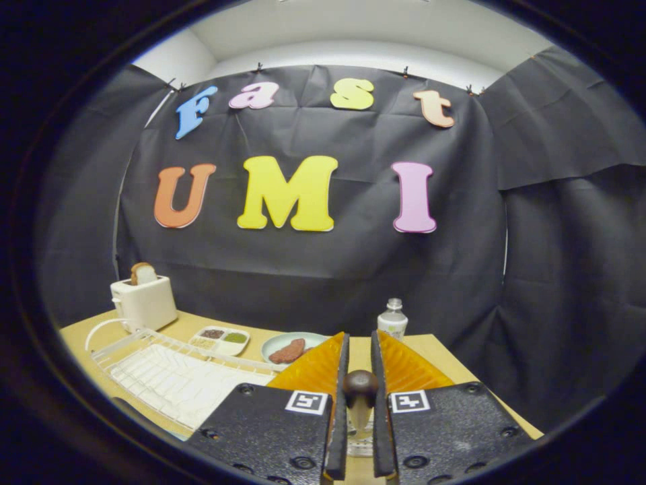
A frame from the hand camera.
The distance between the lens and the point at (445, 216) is 69.6cm.
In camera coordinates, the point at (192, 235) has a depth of 73.7cm.
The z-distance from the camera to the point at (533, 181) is 46.3cm.
